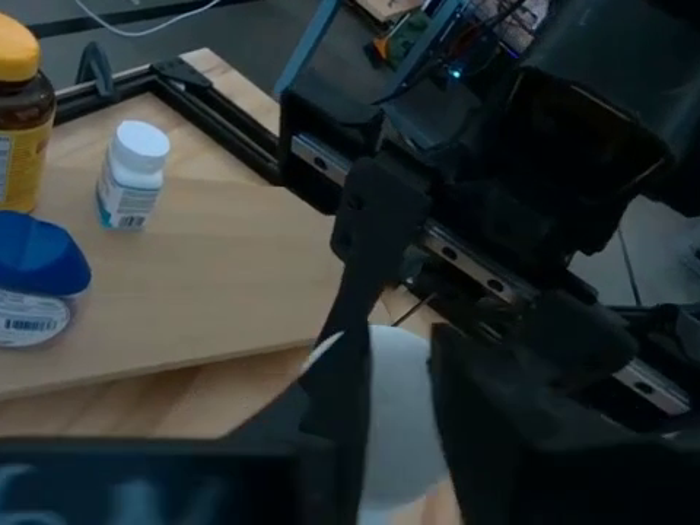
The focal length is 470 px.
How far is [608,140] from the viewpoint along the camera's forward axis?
133mm

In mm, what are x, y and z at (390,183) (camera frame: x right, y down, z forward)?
(12, -23, 140)

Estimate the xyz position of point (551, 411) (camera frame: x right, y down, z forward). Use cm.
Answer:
(2.8, 2.1, 6.5)

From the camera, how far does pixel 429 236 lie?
160mm

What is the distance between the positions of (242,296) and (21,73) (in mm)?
198

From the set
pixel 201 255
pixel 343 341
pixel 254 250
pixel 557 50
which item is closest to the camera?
pixel 343 341

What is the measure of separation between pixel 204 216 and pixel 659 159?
34.0 centimetres

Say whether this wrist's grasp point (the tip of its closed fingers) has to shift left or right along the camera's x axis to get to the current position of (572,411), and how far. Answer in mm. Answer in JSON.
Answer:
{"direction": "right", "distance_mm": 19}

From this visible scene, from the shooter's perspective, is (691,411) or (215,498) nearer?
(215,498)

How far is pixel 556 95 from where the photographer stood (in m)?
0.132

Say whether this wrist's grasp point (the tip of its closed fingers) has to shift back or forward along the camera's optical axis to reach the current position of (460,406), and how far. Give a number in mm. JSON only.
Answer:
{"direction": "back", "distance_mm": 27}

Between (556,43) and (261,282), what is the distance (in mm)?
303

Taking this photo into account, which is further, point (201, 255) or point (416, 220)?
point (201, 255)

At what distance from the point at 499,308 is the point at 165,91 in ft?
1.461

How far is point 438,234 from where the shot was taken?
0.160m

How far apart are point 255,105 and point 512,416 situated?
0.580 m

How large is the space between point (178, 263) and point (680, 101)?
326 mm

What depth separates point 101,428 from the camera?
12.27 inches

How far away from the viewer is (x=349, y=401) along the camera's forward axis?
0.071 metres

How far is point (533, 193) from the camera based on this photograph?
148mm

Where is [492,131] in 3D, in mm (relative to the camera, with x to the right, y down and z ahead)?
(44, -40, 144)

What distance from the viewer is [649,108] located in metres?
0.121

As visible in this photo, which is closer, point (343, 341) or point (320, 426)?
point (320, 426)

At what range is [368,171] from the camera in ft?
0.467

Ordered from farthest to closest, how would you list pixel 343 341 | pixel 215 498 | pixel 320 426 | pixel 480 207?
pixel 480 207 → pixel 343 341 → pixel 320 426 → pixel 215 498

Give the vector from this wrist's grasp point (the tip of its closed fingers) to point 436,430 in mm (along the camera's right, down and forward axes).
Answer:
(6, 15, -13)

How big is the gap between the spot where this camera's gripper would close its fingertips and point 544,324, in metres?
0.052
